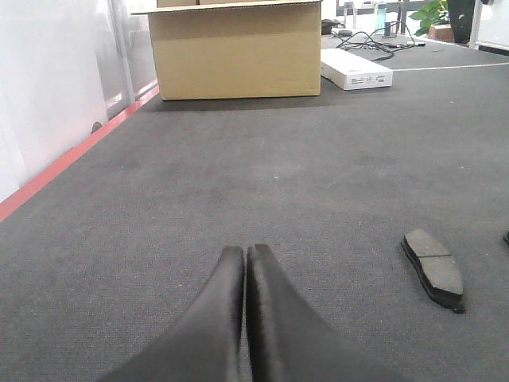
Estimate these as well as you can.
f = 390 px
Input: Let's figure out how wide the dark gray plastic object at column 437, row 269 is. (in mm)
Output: 40 mm
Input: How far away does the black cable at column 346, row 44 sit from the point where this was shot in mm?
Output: About 2167 mm.
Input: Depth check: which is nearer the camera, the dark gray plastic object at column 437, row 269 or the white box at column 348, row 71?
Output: The dark gray plastic object is nearer the lens.
